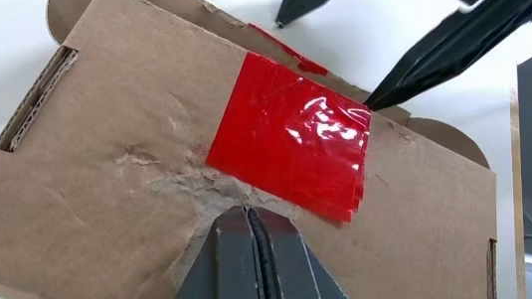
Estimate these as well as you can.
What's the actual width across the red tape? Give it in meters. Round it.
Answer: 0.05
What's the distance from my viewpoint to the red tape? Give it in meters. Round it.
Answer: 0.12
